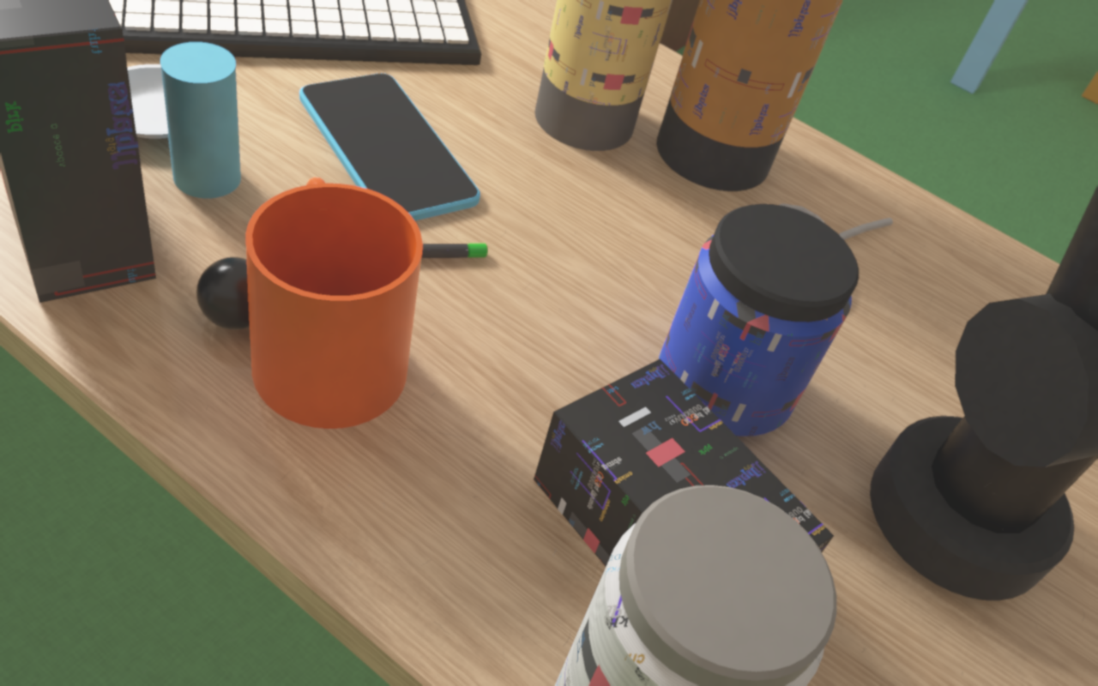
Q: Could you check which is nearer to the camera, the phone near (x=389, y=144) or the ball near (x=225, y=293)?
A: the ball
Q: Quick one: depth of the cylinder near (x=202, y=118)?
A: ~59.0 cm
Q: If I drew a straight line from the phone near (x=389, y=144) to the cylinder near (x=202, y=118), how long would it be?
A: ~13.6 cm
Q: camera to the mug near (x=325, y=335) longer than camera to the spot at pixel (x=218, y=563)?
A: no
